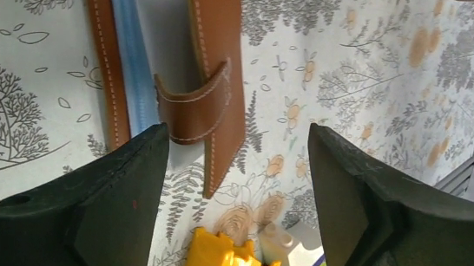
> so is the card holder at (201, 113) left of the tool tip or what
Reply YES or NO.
YES.
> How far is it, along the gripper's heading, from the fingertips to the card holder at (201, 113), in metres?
0.007 m.
